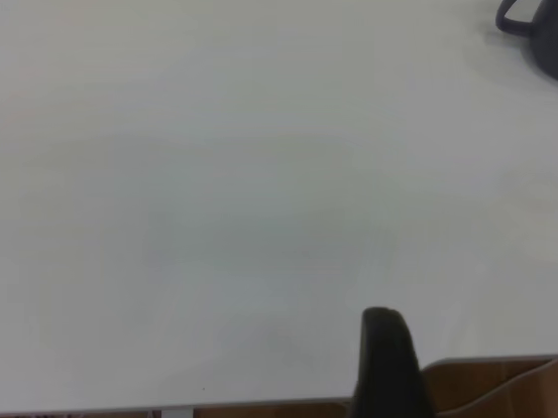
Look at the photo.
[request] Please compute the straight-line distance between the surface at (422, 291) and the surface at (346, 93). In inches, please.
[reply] 7.7 inches.
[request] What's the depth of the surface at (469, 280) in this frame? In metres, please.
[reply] 0.475 metres.
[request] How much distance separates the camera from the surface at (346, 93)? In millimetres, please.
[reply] 558 millimetres.
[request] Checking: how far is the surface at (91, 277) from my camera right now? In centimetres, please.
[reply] 48.6 centimetres.
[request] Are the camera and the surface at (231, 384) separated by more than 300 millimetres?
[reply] Yes.
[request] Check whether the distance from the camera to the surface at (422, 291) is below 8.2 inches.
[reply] No.
